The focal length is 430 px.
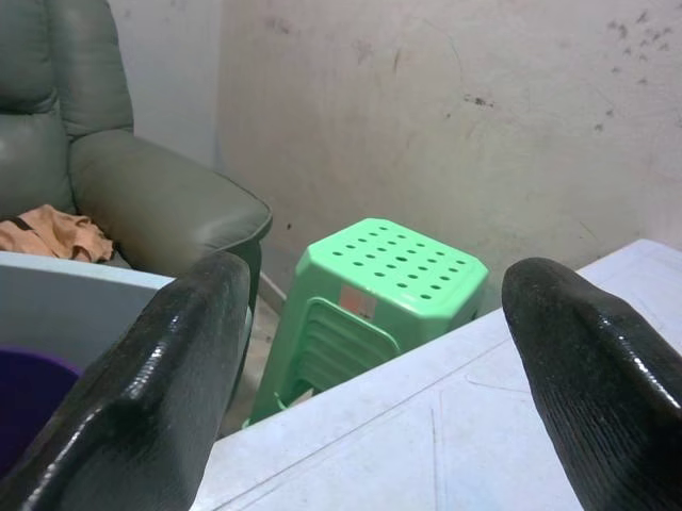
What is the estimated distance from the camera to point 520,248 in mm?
802

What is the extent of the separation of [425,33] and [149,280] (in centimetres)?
71.5

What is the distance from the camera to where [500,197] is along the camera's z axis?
81.4 cm

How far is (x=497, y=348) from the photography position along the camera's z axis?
285 millimetres

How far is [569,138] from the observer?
0.725 m

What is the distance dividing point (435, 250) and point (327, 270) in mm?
226

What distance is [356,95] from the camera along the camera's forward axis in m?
1.001

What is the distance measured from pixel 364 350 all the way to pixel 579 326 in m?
0.615

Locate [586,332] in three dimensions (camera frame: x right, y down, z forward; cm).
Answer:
(4.0, 1.3, 6.9)

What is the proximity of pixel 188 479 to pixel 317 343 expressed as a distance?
2.158ft

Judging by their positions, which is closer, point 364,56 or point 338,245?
point 338,245

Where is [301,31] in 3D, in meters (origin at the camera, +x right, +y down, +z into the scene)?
(-0.101, -0.564, 1.112)

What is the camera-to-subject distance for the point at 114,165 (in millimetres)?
925

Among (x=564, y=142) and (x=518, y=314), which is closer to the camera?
(x=518, y=314)

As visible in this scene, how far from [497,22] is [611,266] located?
50.6cm

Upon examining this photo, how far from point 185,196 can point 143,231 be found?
104mm

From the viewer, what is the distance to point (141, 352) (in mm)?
61

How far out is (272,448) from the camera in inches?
7.21

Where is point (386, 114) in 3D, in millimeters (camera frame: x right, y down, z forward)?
(101, -298, 949)

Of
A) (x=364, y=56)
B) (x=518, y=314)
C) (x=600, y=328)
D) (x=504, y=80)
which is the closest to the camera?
(x=600, y=328)

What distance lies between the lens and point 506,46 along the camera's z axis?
77.3 centimetres

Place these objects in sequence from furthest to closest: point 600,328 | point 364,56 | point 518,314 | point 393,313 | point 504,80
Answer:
point 364,56
point 504,80
point 393,313
point 518,314
point 600,328

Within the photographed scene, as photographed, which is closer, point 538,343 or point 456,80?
point 538,343
